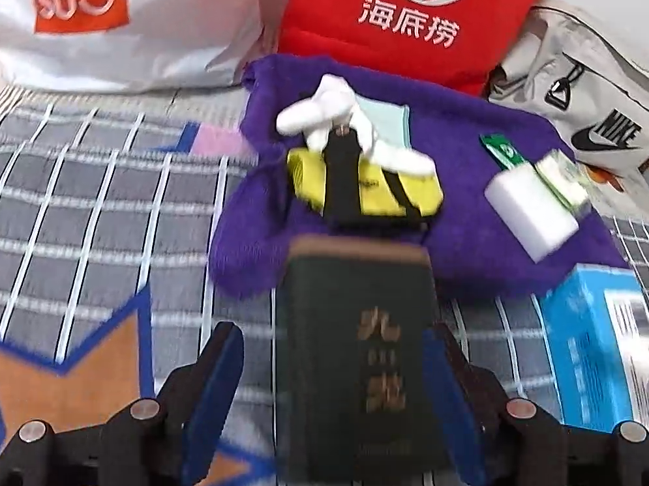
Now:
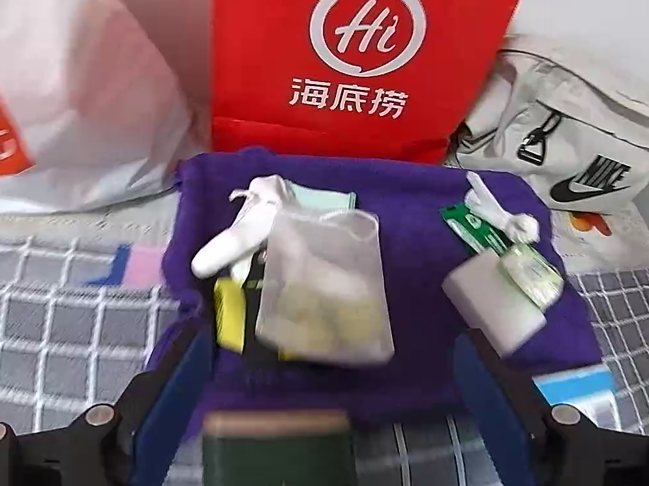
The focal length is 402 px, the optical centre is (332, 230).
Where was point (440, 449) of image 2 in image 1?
[493, 332]
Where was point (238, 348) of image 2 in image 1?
[319, 199]
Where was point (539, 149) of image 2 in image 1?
[564, 96]
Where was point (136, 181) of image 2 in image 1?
[213, 66]
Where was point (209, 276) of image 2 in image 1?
[291, 135]
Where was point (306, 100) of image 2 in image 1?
[373, 19]
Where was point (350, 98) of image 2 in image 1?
[411, 23]
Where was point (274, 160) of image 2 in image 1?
[340, 68]
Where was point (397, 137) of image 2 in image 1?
[445, 66]
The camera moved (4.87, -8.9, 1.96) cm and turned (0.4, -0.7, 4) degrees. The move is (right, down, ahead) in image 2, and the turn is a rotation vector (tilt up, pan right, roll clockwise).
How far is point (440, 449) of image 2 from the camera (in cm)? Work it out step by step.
In image 1: (493, 332)
Lens distortion: too large to triangulate
Depth by eye ≈ 25.0 cm
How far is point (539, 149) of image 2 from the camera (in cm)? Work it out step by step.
In image 1: (564, 96)
Lens distortion: too large to triangulate
Depth by eye ≈ 37.4 cm
